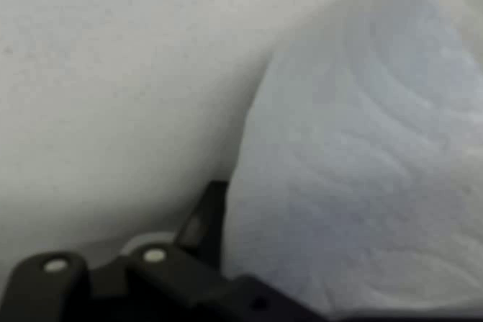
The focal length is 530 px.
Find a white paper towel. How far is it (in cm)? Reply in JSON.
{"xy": [392, 212], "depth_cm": 12.2}
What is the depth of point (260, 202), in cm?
13.0
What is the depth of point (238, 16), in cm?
13.6
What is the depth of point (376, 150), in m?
0.125
